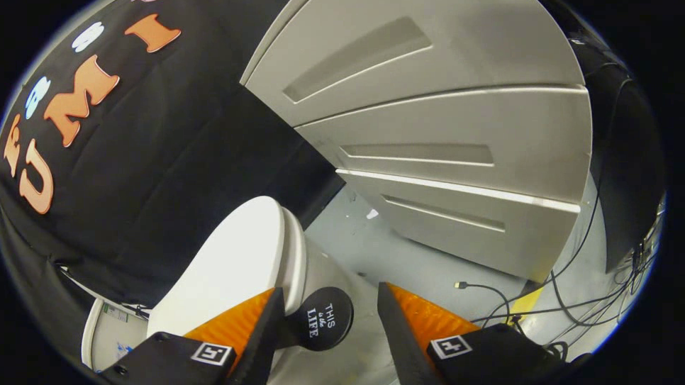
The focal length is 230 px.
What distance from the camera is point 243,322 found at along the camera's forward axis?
8.8 cm

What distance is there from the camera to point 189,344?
0.055m

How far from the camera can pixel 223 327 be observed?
0.080 meters

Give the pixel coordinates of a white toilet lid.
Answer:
(230,269)

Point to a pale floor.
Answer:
(364, 240)

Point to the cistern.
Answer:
[106,332]

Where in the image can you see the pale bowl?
(322, 375)

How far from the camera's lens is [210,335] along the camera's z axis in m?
0.071

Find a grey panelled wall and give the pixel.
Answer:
[435, 119]
